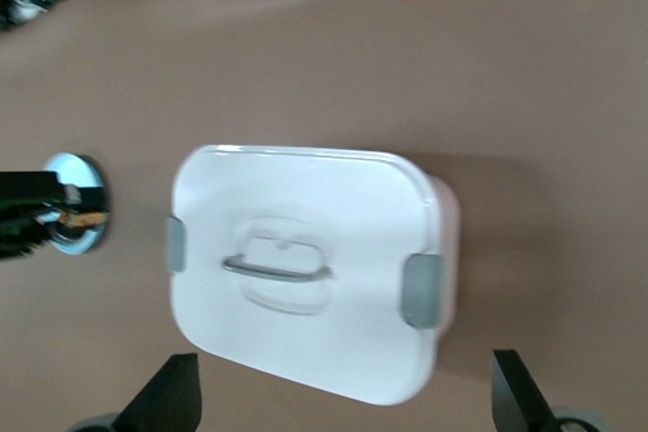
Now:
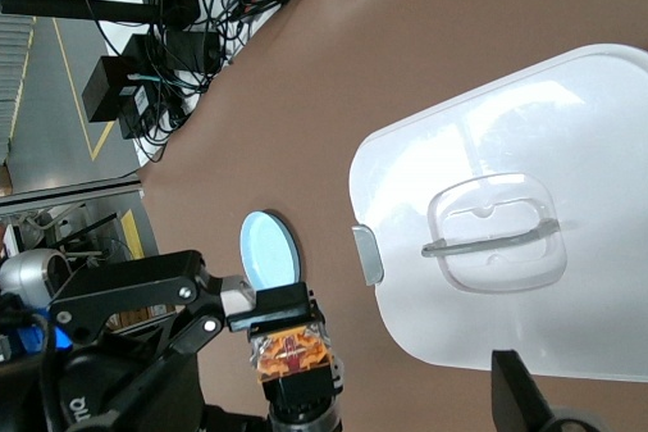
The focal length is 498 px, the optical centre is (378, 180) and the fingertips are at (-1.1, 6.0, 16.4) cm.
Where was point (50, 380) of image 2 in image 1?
out of view
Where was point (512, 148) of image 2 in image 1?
[316, 205]
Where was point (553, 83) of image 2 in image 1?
[356, 171]
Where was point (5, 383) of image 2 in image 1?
out of view
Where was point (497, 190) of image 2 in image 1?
[296, 231]
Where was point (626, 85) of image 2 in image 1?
[400, 194]
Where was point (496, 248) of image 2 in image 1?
[279, 279]
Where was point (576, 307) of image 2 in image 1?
[324, 335]
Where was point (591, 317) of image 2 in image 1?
[331, 345]
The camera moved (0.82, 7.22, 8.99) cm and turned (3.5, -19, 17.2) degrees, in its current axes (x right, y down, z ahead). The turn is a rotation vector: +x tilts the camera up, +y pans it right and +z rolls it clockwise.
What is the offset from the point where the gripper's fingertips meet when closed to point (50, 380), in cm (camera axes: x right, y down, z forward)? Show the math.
In image 1: out of view, so can't triangulate
Estimated depth ≈ 21.6 cm
Right of the camera ≈ -14.4 cm
Down from the camera ≈ 8.8 cm
From the fingertips = (right, down, depth) − fingertips = (-14.4, 8.8, 21.6) − (-1.1, 6.0, 16.4) = (-13.3, 2.8, 5.2) cm
Between the fingers? no
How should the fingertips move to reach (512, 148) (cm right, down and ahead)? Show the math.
In image 1: (316, 205)
Lens distortion: small
With the camera's turn undone = (316, 205) rotated by (-3.5, 19, -17.2) degrees = (496, 229)
Disparity in y = 229 − 148 = 81 px
Pixels from centre = 229 − 180 = 49 px
Depth = (focal length × move down − pixels from centre × move ahead) / disparity = (498 × 7.22 − 49 × 8.99) / 81 = (3595.56 − 440.51) / 81 = 3155.05 / 81 = 39.0 cm
Right of the camera = (x − centre x) × depth / focal length = (512 − 378) × 39.0 / 498 = 10.5 cm
Down from the camera = (y − centre y) × depth / focal length = (148 − 180) × 39.0 / 498 = -2.5 cm
From the fingertips = (right, down, depth) − fingertips = (10.5, -2.5, 39.0) − (-1.1, 6.0, 16.4) = (11.6, -8.5, 22.6) cm
Between the fingers? no
